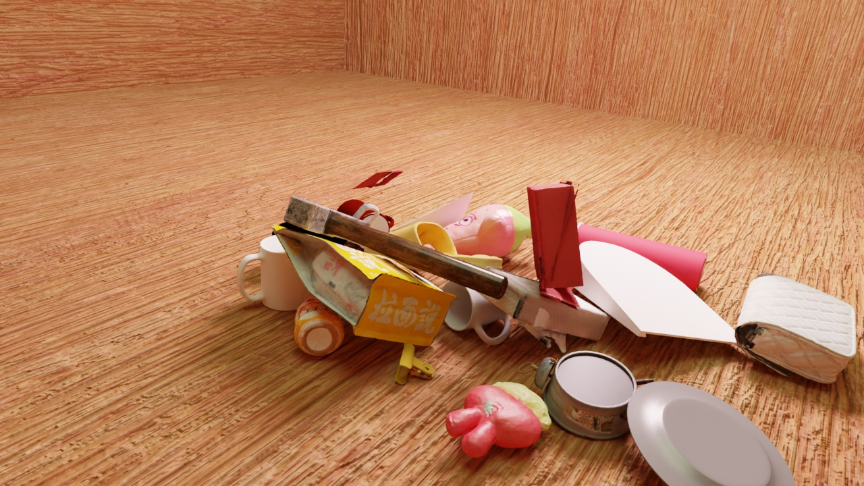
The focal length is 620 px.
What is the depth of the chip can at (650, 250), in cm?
109.0
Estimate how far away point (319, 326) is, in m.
0.78
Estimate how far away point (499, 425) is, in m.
0.64
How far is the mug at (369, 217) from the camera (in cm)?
113.9
